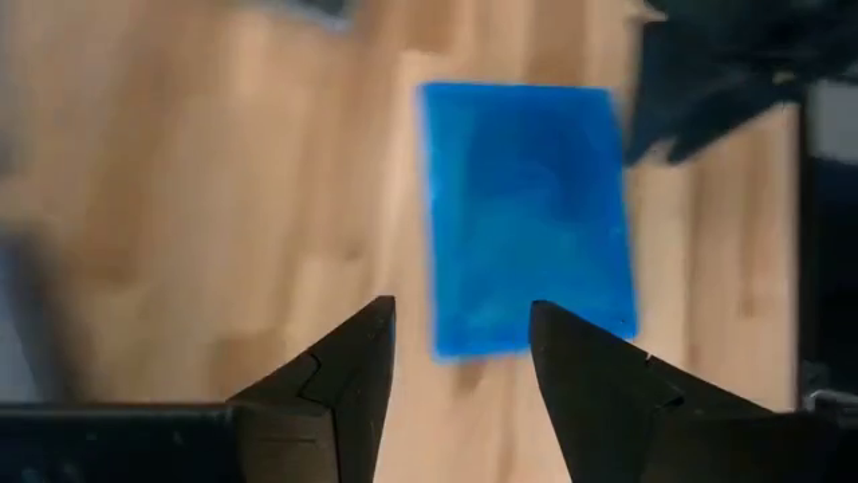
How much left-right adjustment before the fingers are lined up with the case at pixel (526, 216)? right 53 millimetres
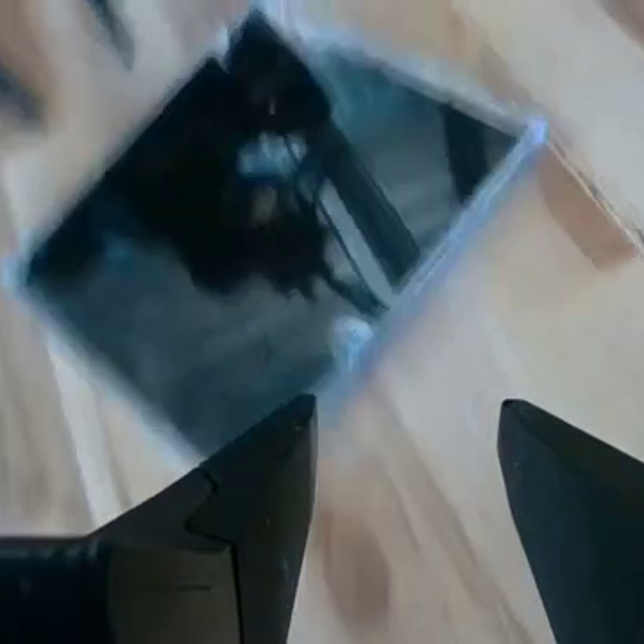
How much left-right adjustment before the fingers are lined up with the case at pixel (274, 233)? left 43 millimetres
